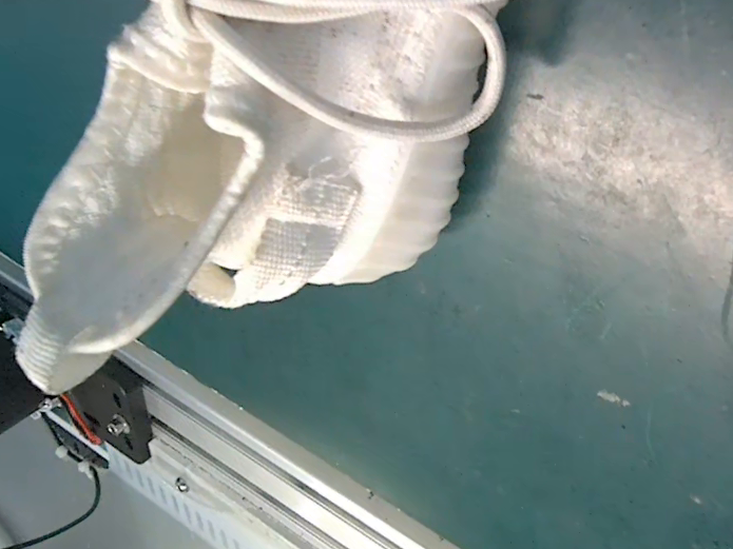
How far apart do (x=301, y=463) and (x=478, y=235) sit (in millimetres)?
196

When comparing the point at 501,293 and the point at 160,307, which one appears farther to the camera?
the point at 501,293

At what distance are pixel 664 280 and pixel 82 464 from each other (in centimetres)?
50.9

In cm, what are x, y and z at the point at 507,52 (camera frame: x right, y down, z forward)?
(4.0, -5.9, 19.3)

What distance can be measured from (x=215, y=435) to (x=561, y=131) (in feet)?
1.01

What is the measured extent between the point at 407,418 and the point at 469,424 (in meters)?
0.04

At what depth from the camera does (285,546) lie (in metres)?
0.45

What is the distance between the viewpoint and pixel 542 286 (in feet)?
0.74

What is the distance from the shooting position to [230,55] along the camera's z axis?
0.16 m

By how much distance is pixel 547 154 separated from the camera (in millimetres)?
199

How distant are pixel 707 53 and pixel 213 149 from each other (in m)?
0.13

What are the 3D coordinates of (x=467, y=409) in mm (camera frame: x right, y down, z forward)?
(42, 49, 282)

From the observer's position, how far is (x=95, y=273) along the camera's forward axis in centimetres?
19.7

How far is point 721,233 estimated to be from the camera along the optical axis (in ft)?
0.56

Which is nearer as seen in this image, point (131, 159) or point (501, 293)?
point (131, 159)

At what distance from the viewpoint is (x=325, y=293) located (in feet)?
1.01

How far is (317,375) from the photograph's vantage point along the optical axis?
0.34 m

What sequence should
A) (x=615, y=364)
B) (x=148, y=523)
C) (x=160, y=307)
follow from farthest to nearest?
(x=148, y=523) → (x=615, y=364) → (x=160, y=307)

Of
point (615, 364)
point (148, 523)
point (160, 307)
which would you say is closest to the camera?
point (160, 307)

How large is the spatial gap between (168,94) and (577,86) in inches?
4.02

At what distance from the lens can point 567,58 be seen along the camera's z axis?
0.18 metres

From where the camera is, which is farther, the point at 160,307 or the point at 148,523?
the point at 148,523

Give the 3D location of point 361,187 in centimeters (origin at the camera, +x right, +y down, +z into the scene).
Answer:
(0.1, -2.3, 20.4)
